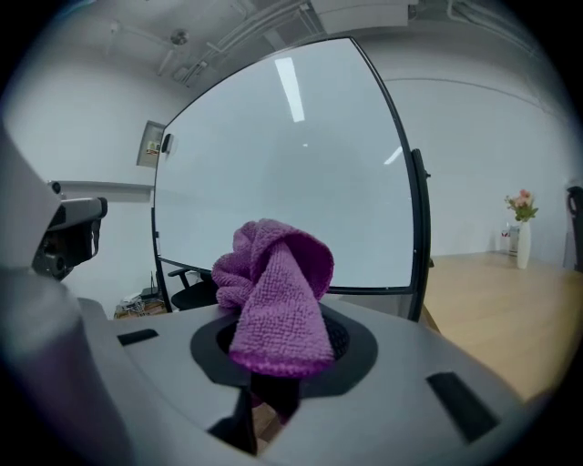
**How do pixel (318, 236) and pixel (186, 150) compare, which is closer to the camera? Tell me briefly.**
Between pixel (318, 236) and pixel (186, 150), the one more in the foreground is pixel (318, 236).

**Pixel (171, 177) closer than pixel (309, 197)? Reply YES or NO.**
NO

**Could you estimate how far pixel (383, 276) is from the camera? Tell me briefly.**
The z-distance from the camera to pixel (383, 276) is 0.268 meters.

